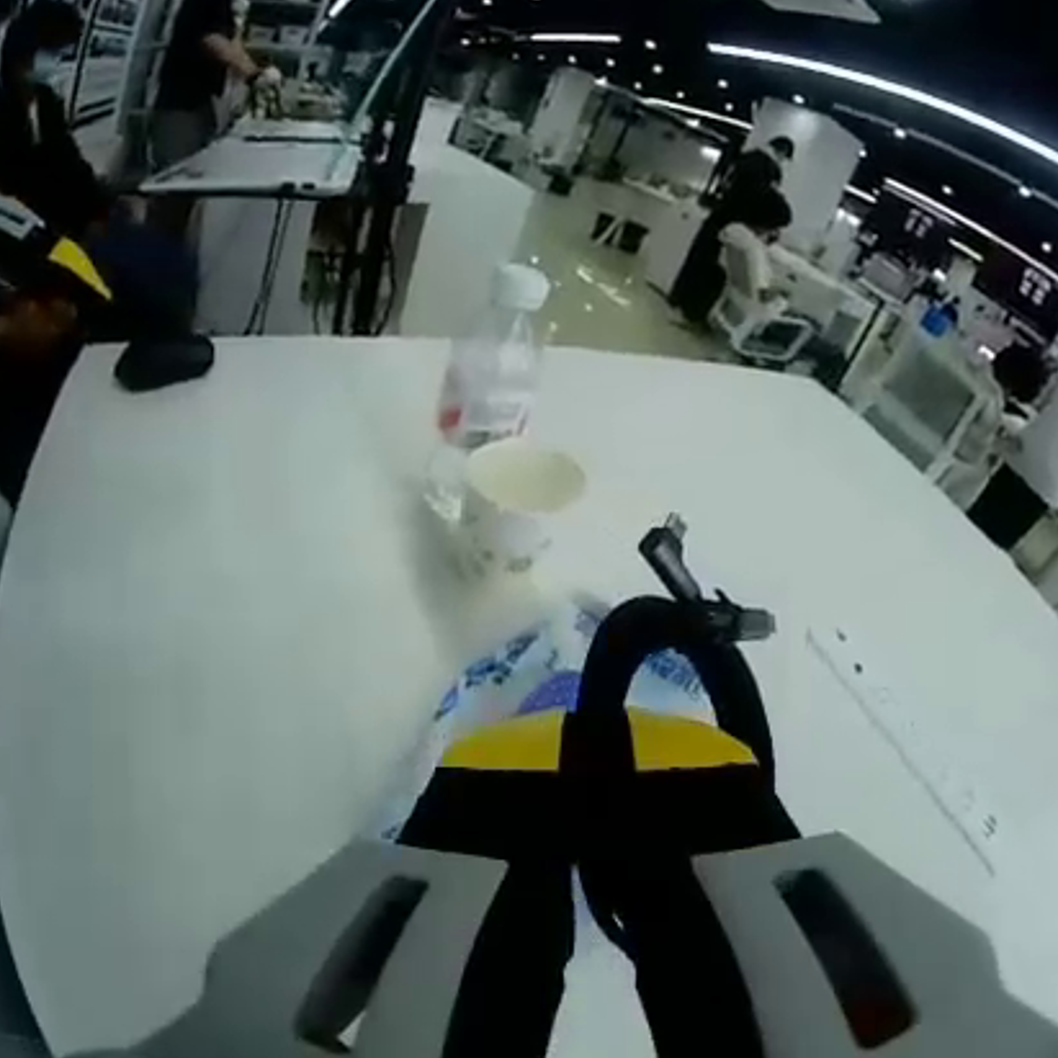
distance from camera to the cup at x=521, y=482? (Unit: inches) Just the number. 12.3
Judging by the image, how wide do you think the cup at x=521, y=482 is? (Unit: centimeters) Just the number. 5.9
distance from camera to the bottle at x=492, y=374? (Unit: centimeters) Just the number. 32.3
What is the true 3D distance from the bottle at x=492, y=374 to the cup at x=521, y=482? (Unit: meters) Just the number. 0.069
